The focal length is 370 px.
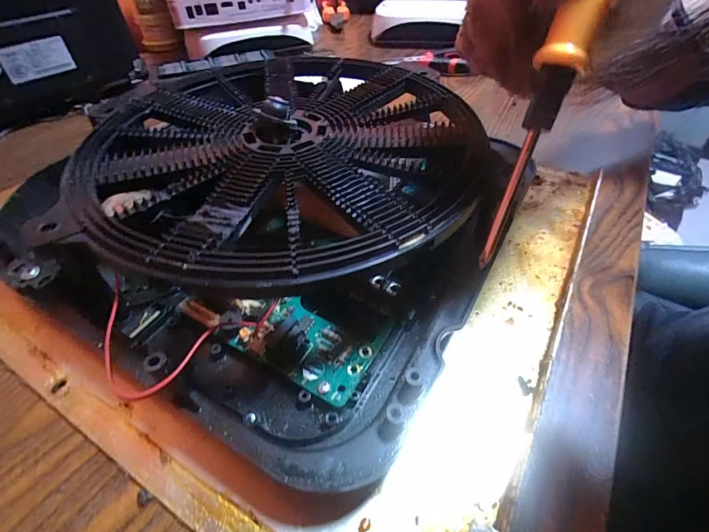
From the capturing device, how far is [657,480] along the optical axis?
0.313 m

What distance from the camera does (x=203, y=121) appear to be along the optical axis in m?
0.240

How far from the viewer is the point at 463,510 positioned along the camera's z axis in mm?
151

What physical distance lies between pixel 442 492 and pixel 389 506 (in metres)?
0.023

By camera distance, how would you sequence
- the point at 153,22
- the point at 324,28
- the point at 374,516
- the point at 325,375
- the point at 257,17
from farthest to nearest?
the point at 324,28 → the point at 153,22 → the point at 257,17 → the point at 325,375 → the point at 374,516

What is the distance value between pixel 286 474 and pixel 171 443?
0.065 meters

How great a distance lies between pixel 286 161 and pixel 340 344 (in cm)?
10.1

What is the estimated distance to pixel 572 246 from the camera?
25.0 centimetres

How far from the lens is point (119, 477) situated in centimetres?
16.1

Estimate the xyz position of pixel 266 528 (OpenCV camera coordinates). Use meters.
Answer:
(-0.034, 0.103, 0.145)

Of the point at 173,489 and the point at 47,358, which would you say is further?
the point at 47,358

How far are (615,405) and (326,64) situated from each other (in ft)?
0.965

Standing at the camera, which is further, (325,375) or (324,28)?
(324,28)

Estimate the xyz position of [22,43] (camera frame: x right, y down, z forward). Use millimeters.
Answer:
(-320, -213, 358)

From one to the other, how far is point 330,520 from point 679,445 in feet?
1.108

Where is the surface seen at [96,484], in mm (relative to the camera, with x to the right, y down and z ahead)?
(-111, 94, 160)

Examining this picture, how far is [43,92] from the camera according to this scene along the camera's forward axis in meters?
0.387

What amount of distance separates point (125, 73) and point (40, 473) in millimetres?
436

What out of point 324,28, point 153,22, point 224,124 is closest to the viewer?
point 224,124

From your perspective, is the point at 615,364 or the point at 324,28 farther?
the point at 324,28

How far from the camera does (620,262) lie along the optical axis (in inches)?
9.65

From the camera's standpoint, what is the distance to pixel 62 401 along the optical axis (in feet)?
0.600

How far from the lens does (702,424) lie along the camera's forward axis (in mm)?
316
